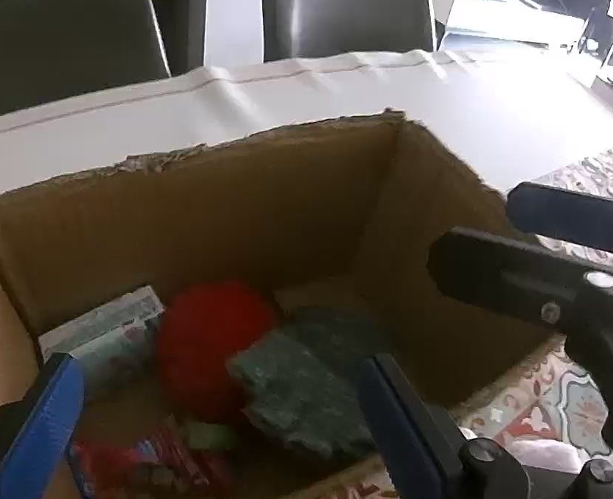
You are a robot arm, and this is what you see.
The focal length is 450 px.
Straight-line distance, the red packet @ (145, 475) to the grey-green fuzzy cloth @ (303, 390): 9.7 centimeters.
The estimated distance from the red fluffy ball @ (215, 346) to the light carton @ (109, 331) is 5.8 centimeters.
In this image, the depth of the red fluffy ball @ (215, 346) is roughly 21.0 centimeters.
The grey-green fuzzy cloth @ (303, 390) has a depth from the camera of 20.3 centimeters.
